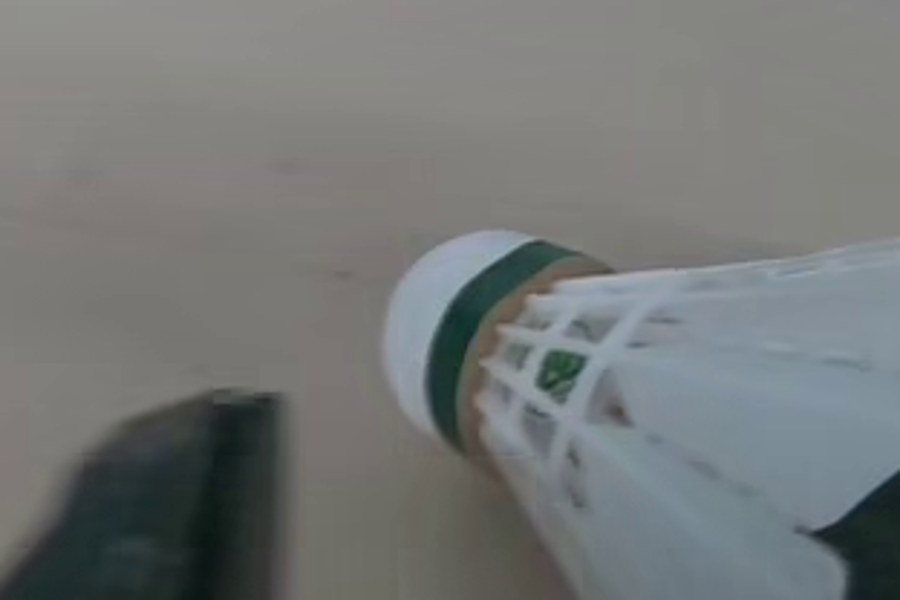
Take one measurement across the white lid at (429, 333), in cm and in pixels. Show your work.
Physical size ≈ 2.0 cm
Endpoints: (398, 396), (481, 231)
Apparent size = √((481 - 398)² + (396 - 231)²) = 185 px
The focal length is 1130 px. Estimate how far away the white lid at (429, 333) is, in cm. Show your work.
Distance = focal length · physical size / apparent size = 1130 · 2.0 / 185 = 12.2 cm
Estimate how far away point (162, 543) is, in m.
0.07
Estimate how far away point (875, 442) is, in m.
0.08
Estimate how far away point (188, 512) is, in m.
0.07
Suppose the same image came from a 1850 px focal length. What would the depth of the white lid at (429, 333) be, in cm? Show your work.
Distance = focal length · physical size / apparent size = 1850 · 2.0 / 185 = 20.0 cm
